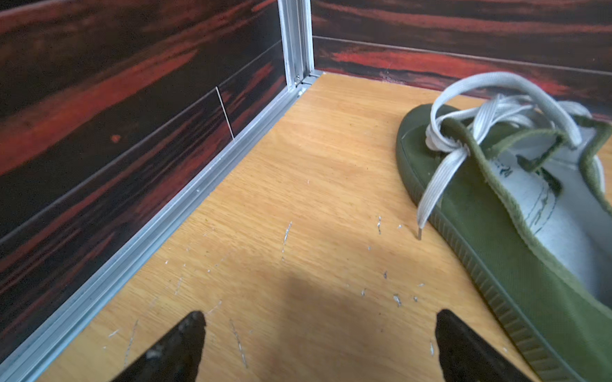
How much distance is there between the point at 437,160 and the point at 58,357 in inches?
13.22

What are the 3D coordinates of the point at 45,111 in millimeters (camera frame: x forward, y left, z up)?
(178, 190, 55)

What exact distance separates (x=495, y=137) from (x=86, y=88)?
336 mm

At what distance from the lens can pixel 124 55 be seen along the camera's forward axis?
0.695ft

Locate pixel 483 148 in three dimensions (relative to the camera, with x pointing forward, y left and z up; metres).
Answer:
(0.185, -0.144, 0.032)

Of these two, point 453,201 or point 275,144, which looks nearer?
point 453,201

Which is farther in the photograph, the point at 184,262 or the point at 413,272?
the point at 184,262

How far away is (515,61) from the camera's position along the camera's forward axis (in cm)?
29.2

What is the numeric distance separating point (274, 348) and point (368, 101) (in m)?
0.321

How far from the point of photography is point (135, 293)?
204 mm

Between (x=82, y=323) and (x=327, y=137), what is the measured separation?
29.0 centimetres

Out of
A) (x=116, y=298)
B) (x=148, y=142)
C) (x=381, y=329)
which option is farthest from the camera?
(x=148, y=142)

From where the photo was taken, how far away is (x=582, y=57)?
0.263 metres

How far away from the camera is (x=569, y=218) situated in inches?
6.81

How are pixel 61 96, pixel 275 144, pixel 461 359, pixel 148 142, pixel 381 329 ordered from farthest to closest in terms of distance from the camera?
pixel 275 144
pixel 148 142
pixel 61 96
pixel 381 329
pixel 461 359

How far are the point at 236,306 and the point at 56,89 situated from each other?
0.203 metres

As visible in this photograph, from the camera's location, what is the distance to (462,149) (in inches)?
6.49

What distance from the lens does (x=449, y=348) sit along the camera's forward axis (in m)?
0.074

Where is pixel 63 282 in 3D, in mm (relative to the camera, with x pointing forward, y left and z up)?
(218, 216, -76)

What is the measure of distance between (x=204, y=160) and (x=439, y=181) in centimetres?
27.6

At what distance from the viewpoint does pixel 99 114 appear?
8.20 inches

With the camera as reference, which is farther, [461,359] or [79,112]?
[79,112]

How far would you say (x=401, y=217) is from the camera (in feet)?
0.712
